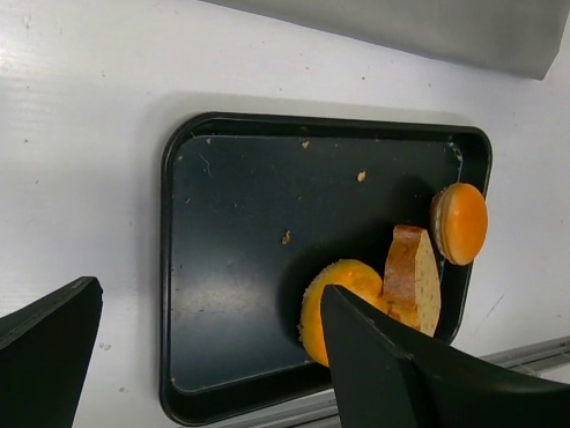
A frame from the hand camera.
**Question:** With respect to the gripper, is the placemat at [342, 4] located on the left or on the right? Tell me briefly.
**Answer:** Right, that's it.

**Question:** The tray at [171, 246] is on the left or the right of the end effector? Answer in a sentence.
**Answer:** The answer is left.

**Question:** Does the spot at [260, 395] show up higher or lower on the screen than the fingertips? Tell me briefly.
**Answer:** The spot at [260, 395] is lower in the photo.

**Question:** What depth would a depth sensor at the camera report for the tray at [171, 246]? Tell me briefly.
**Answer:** Around 321 mm.

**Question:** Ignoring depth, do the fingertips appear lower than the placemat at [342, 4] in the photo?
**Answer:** Yes.

